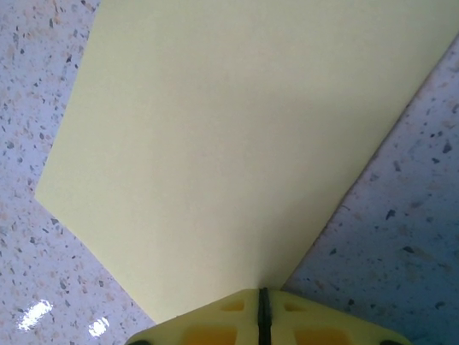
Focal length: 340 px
### alignment move for the yellow sheet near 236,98? A rough figure will do. Reply in plain English.
That's 1 cm left and 5 cm up.

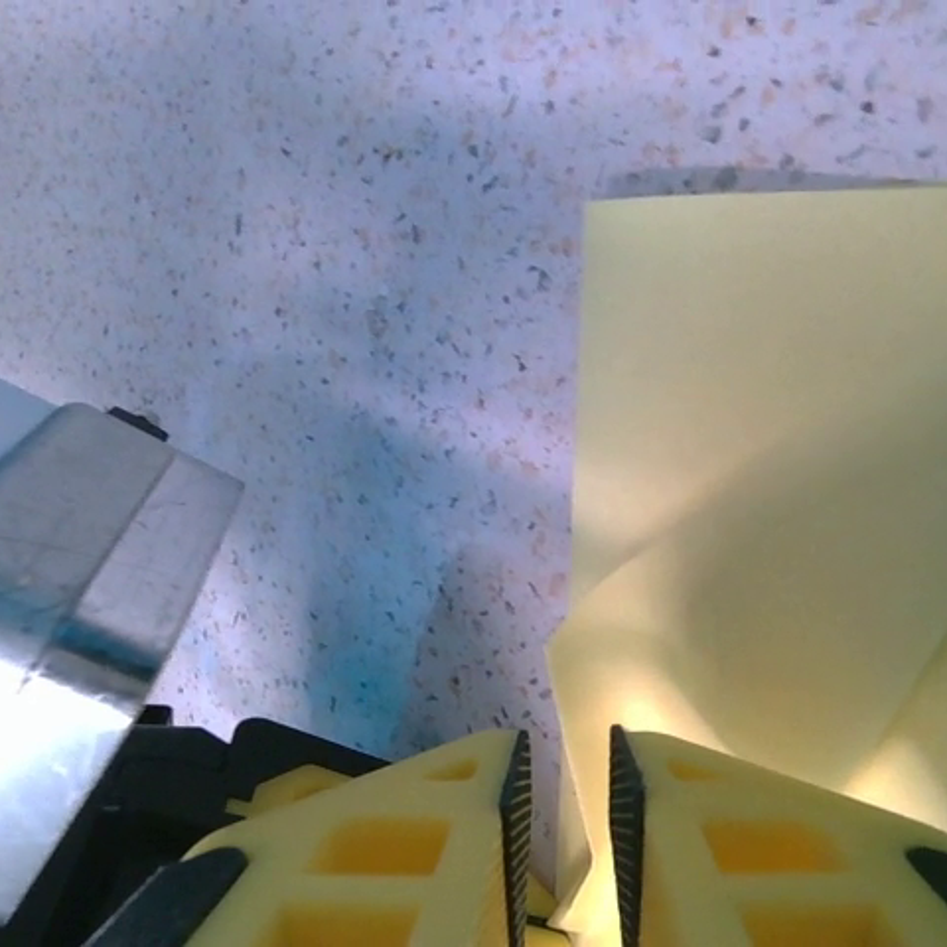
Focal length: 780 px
### alignment move for the yellow sheet near 835,385? A rough figure will do. Reply in plain English.
That's 4 cm right and 4 cm up.

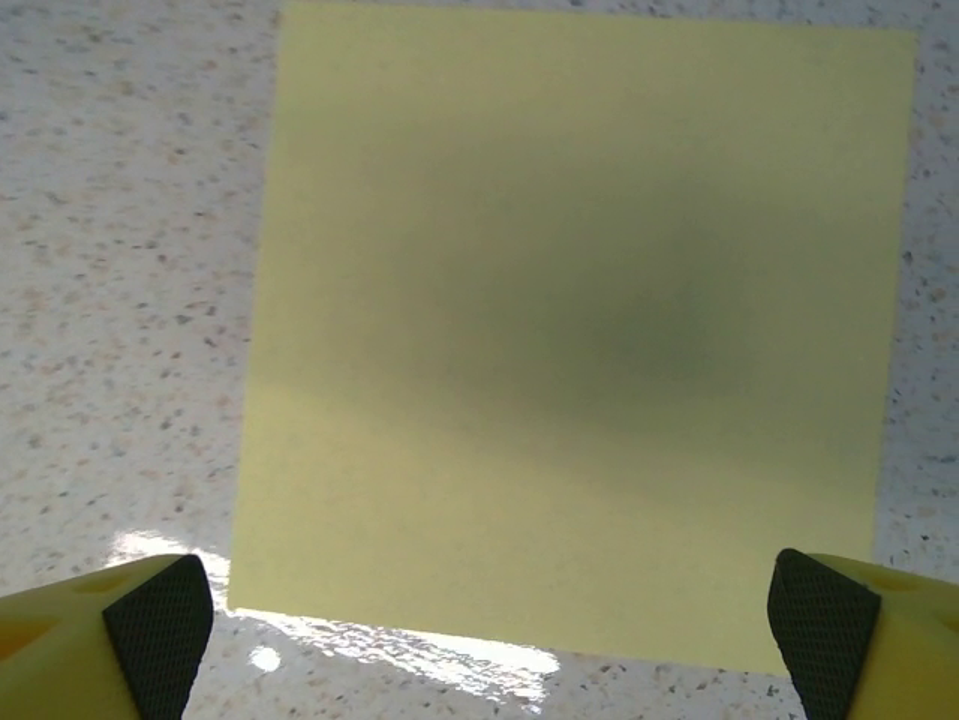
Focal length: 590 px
### alignment move for the yellow sheet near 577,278? A rough figure will do. Reply in plain English.
That's 3 cm right and 2 cm up.

